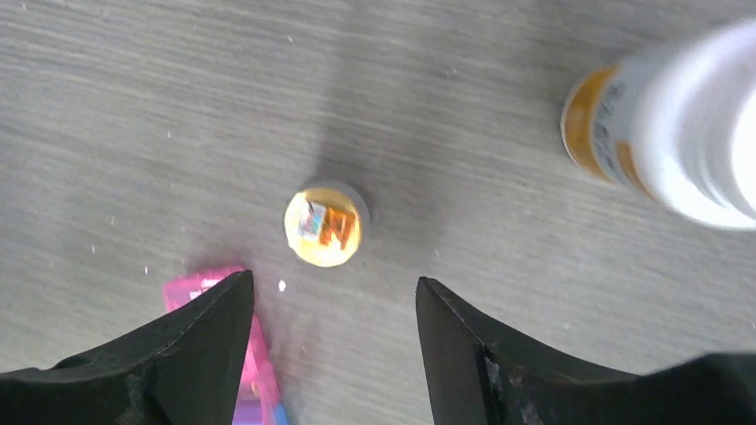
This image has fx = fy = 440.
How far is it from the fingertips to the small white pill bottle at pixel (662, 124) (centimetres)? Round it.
10 centimetres
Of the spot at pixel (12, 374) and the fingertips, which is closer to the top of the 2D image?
the fingertips
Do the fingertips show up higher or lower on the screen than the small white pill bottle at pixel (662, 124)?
lower
